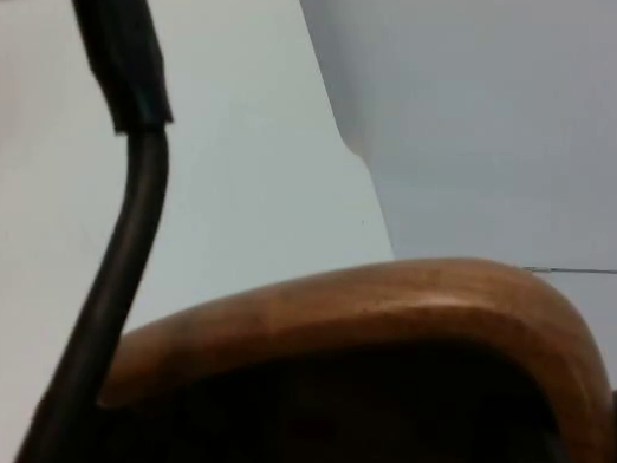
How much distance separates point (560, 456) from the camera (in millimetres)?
94

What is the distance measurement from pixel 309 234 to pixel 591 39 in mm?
237

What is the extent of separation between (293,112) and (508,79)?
15.8cm

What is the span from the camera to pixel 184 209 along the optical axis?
1.433ft

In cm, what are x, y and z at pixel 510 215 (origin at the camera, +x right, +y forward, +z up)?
(16.6, 60.2, 1.3)

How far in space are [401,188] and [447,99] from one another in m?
0.101

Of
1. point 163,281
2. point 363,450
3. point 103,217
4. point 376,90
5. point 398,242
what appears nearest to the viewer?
point 363,450

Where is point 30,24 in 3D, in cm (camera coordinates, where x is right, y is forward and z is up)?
(-13.2, 34.4, 9.9)

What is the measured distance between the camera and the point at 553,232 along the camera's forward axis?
590mm

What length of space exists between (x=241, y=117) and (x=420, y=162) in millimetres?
192

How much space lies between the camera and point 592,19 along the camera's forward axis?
1.584 feet

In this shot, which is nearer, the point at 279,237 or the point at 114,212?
the point at 114,212

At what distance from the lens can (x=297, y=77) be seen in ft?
1.799

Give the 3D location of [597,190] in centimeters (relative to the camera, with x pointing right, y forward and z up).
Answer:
(21.5, 55.0, 3.0)

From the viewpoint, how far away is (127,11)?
0.087 m

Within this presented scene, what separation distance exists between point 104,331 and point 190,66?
0.379 m

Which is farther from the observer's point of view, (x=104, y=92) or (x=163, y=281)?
(x=163, y=281)

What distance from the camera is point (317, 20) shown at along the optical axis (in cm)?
59.2

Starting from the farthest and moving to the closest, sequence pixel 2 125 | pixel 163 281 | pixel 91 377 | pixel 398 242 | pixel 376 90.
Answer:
pixel 398 242 > pixel 376 90 > pixel 163 281 > pixel 2 125 > pixel 91 377

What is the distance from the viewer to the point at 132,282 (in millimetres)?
89

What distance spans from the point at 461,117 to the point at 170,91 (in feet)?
0.815

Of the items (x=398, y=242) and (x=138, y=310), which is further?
(x=398, y=242)

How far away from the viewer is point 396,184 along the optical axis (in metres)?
0.645
